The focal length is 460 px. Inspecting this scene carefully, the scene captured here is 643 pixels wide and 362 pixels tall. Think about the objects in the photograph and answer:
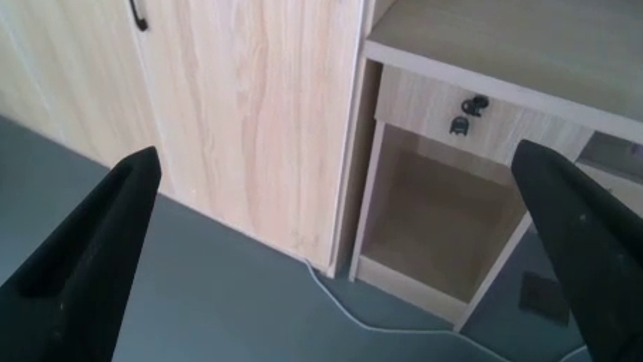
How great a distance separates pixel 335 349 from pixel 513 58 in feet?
2.176

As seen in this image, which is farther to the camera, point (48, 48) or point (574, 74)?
point (48, 48)

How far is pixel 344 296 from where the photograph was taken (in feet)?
3.430

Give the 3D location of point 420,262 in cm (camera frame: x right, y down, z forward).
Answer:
(20.2, 17.0, 98.3)

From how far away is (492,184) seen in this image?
43.64 inches

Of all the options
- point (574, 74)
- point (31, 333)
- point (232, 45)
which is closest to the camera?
point (31, 333)

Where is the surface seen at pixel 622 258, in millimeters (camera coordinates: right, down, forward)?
(56, 14, 91)

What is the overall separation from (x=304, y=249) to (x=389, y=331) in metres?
0.248

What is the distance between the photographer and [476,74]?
0.574 meters

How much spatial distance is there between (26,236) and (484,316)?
43.53 inches

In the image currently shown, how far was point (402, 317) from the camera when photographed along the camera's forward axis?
1019 mm

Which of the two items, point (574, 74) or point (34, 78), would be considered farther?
point (34, 78)

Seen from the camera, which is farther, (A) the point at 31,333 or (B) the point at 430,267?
(B) the point at 430,267

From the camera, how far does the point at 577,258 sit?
10.5 centimetres

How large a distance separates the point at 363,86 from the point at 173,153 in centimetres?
50.8

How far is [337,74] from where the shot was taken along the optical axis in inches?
26.00

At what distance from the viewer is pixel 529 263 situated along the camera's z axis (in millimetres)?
1100

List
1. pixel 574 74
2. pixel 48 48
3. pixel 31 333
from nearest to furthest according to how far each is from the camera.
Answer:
1. pixel 31 333
2. pixel 574 74
3. pixel 48 48

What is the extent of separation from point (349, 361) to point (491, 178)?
521 mm

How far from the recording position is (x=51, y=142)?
52.22 inches

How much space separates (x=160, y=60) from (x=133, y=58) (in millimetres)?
71

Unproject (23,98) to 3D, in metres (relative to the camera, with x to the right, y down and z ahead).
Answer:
(-0.782, -0.216, 1.168)

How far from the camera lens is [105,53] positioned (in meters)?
0.874
